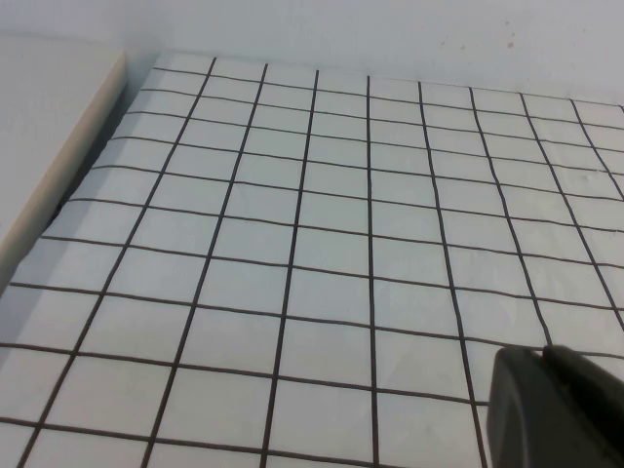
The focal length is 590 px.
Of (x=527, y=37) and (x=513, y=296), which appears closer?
(x=513, y=296)

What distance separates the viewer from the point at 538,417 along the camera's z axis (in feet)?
0.279

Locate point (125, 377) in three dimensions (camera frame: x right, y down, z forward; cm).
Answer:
(-9.4, 6.7, 30.4)

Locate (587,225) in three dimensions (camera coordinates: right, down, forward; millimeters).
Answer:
(213, -16, 456)

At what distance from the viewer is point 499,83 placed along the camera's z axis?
602 millimetres

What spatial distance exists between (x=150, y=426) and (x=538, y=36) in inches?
19.60

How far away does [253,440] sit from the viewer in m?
0.289

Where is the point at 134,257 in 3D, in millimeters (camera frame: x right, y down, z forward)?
(-110, 7, 375)

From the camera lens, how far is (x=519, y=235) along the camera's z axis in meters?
0.437

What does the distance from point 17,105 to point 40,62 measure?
8.4 cm

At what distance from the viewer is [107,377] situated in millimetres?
303

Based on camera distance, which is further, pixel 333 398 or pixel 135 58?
pixel 135 58

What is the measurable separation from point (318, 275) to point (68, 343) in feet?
0.499

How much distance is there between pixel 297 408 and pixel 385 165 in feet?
0.813

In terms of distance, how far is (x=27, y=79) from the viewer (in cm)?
51.0

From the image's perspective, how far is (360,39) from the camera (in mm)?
579

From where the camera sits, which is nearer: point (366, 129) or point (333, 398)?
point (333, 398)

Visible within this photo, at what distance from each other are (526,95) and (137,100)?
38.7 centimetres

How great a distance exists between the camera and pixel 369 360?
13.17 inches

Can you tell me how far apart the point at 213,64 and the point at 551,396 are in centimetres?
55.5

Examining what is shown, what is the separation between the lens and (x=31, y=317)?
330 mm
